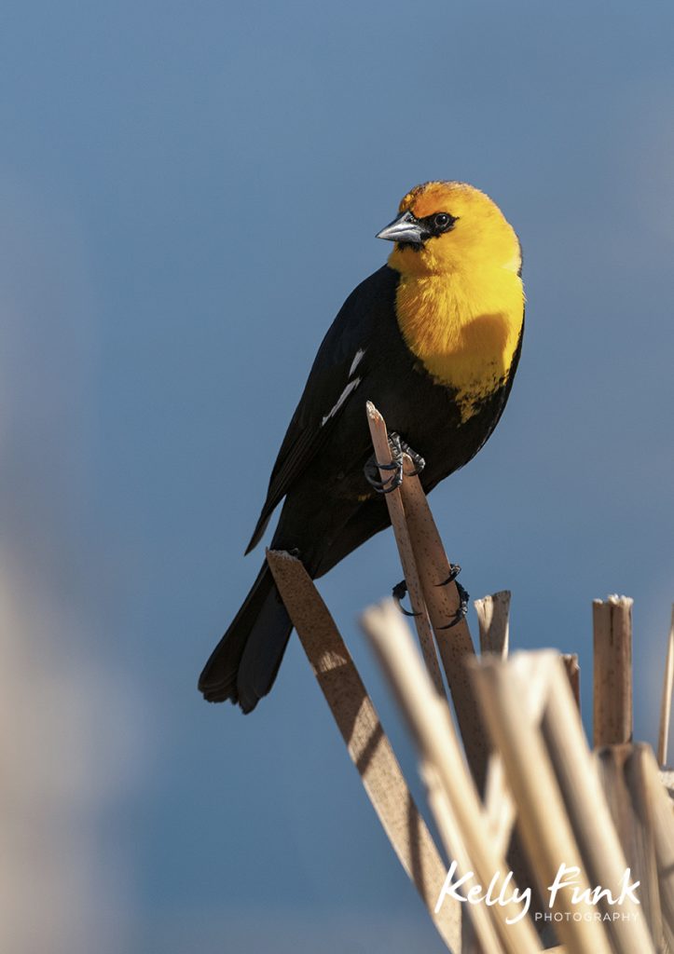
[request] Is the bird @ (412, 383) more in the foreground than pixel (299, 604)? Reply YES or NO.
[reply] NO
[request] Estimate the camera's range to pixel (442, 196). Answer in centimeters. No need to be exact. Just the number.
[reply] 75
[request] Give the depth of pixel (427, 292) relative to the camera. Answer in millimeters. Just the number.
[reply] 717
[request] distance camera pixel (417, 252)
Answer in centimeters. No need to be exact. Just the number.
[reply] 74
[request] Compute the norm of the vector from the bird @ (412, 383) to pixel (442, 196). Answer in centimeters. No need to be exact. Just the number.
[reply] 10
